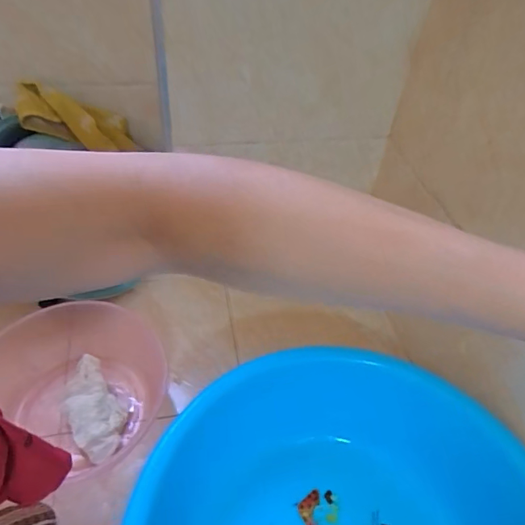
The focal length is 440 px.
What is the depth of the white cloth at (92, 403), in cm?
68.1
